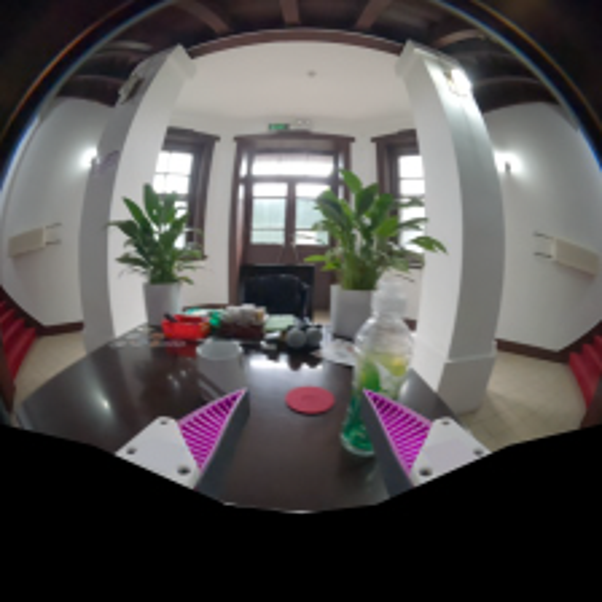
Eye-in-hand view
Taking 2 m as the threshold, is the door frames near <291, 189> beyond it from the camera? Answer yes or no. yes
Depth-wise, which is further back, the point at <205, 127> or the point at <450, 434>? the point at <205, 127>
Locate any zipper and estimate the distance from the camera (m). no zipper visible
